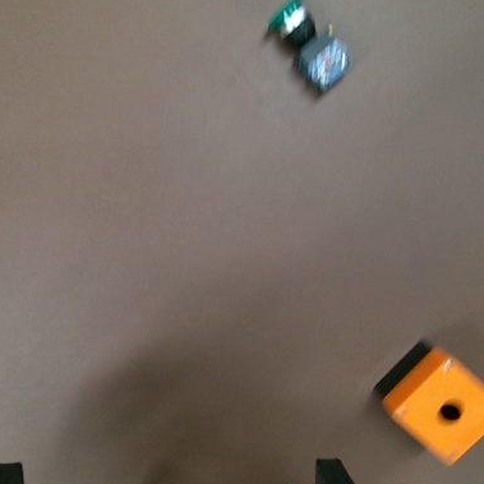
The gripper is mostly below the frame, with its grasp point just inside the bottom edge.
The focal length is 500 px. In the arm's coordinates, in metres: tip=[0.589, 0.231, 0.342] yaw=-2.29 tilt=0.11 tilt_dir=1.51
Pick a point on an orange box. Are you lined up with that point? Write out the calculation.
Orange box: pixel (434, 399)
Where the gripper would land: (217, 287)
Gap right in the picture ≈ 0.201 m
Gap up in the picture ≈ -0.094 m
Picture right, in the arm's axes = (cos(yaw), sin(yaw)) = (cos(-2.29), sin(-2.29)) = (-0.659, -0.752)
Picture up, in the arm's axes = (-sin(yaw), cos(yaw)) = (0.752, -0.659)
Move = gap right × picture right + gap up × picture up = 0.201 × (-0.659, -0.752) + (-0.094) × (0.752, -0.659) = (-0.203, -0.089) m
Target = tip + move = (0.589, 0.231) + (-0.203, -0.089) = (0.386, 0.142) m
Length of the move = √((-0.203)² + (-0.089)²) = 0.222 m
Lined up (within 0.02 m)? 0.222 ≥ 0.02, so no
